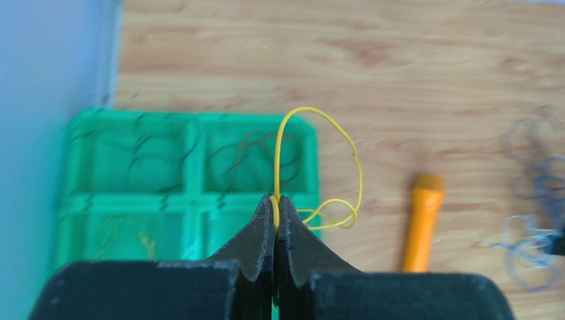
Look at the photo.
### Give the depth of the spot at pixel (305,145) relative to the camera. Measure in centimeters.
Its depth is about 48.1 cm.

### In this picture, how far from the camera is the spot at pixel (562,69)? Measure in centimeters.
About 65.1 cm.

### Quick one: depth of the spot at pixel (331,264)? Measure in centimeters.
The camera is 7.4 cm from the spot at pixel (331,264).

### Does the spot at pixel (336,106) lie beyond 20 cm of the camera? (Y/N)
Y.

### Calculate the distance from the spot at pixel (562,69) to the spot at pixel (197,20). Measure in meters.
They're about 0.733 m apart.

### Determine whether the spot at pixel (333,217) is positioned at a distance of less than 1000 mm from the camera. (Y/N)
Y.

